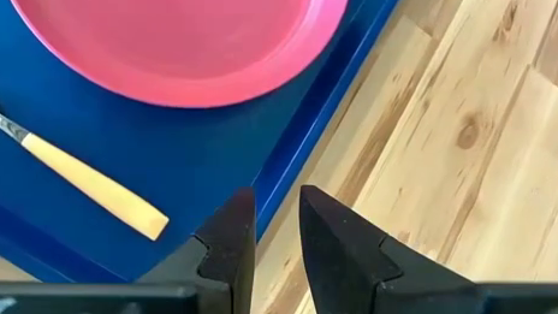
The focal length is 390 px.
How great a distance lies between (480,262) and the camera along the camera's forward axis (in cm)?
36.0

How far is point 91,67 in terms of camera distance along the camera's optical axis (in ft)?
0.776

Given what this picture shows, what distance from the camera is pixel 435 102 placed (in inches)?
14.16

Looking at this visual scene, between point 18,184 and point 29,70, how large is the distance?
8.0 centimetres

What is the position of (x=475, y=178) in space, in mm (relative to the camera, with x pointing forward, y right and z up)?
(366, 175, -19)

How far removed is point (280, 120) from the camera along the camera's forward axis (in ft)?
1.019

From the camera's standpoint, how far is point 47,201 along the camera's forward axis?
0.832 ft

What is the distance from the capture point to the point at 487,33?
384 millimetres

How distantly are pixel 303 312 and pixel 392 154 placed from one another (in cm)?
14.8

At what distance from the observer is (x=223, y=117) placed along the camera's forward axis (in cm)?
29.6

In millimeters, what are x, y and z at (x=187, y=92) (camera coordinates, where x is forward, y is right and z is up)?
(260, -63, 44)

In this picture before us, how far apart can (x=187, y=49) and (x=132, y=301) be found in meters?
0.265

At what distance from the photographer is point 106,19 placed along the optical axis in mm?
258

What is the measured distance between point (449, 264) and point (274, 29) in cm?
24.7

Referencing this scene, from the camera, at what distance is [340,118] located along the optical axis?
330 mm

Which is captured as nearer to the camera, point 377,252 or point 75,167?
point 377,252

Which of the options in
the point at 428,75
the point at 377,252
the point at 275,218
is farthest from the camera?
the point at 428,75

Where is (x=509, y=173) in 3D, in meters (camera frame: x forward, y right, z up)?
(0.377, 0.211, -0.015)

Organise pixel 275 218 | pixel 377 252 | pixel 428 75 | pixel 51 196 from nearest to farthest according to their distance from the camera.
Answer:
pixel 377 252
pixel 51 196
pixel 275 218
pixel 428 75

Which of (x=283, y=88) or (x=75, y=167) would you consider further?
(x=283, y=88)

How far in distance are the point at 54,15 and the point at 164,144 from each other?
113 mm

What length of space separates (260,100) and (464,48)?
0.208 metres

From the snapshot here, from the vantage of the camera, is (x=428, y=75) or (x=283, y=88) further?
(x=428, y=75)
